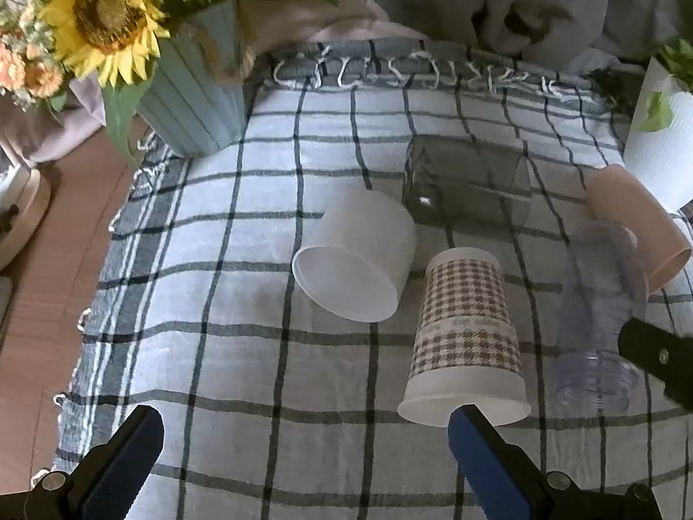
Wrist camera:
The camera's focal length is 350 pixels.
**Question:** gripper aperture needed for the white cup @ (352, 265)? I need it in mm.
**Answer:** 62 millimeters

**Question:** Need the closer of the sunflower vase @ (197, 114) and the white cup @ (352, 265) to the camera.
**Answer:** the white cup

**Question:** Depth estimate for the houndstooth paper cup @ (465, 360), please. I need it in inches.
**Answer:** 5.9 inches

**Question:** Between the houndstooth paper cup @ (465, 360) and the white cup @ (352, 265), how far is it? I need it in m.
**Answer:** 0.079 meters

